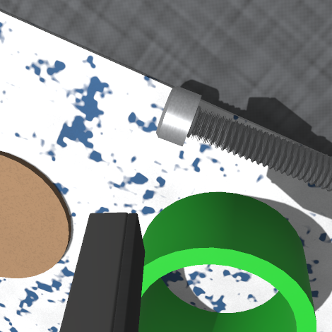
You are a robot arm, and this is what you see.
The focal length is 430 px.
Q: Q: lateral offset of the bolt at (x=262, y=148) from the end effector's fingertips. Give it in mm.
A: Right by 14 mm
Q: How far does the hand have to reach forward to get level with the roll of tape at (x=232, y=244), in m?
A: 0.040 m
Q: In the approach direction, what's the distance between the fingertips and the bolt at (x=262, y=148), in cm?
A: 7.4 cm
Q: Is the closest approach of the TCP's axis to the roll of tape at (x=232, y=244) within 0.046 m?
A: No
